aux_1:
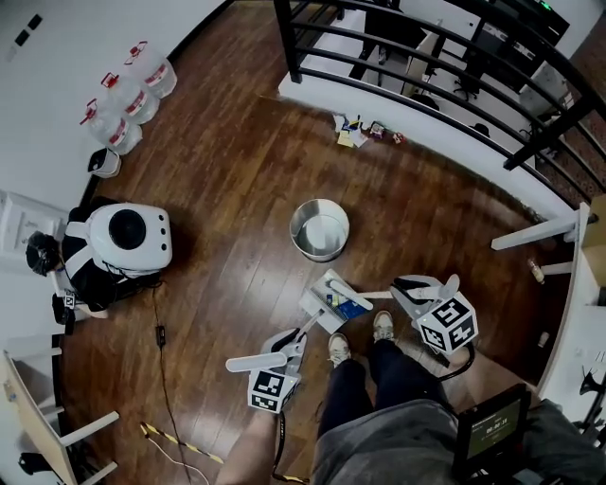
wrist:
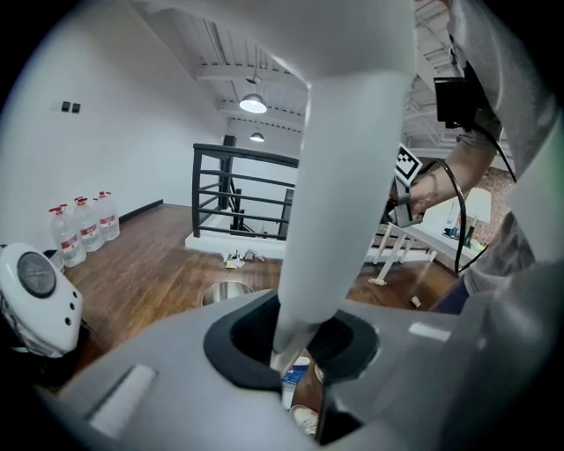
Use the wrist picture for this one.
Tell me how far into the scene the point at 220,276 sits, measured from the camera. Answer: It's 1.0 m away.
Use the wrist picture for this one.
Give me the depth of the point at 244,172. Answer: 5.7 m or so.
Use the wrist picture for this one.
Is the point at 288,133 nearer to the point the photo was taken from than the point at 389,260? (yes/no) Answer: no
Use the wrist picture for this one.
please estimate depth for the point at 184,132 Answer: I'd estimate 2.2 m.
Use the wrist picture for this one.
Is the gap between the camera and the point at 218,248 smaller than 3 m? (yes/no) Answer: yes
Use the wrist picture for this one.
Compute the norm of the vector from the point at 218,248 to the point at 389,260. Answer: Straight line: 1.8 m.
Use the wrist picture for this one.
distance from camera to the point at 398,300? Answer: The depth is 1.0 m.
